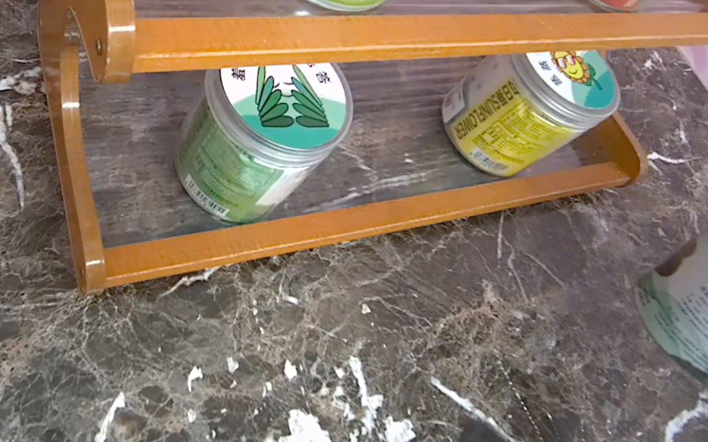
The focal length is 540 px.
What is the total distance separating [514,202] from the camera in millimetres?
471

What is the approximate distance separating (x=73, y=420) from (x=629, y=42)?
377 millimetres

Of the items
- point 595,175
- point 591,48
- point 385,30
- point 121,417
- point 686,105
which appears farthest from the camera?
point 686,105

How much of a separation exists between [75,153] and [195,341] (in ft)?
0.412

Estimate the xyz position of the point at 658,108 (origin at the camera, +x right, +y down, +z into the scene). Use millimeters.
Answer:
(310, -121, 683)

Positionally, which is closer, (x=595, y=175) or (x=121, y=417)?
(x=121, y=417)

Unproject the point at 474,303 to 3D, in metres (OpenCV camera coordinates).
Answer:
(0.078, 0.053, 0.439)

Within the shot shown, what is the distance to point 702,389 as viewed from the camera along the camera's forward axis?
1.716ft

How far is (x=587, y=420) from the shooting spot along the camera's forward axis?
0.450 m

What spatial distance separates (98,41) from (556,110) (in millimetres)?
326

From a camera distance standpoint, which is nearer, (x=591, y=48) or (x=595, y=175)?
(x=591, y=48)

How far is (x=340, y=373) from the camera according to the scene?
0.359m

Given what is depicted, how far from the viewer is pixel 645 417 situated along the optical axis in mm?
480

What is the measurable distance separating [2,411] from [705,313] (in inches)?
15.93

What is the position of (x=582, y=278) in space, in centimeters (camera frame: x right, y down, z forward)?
(17.0, 3.8, 50.8)

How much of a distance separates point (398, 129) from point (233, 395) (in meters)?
0.247

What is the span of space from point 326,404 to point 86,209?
0.592 ft

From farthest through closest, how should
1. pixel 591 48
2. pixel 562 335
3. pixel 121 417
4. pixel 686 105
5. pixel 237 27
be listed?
pixel 686 105 > pixel 562 335 > pixel 591 48 > pixel 121 417 > pixel 237 27

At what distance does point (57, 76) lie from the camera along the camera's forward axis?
0.889ft

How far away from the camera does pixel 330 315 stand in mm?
371

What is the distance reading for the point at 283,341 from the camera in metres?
0.347

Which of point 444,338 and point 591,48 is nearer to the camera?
point 591,48

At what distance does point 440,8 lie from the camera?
289mm
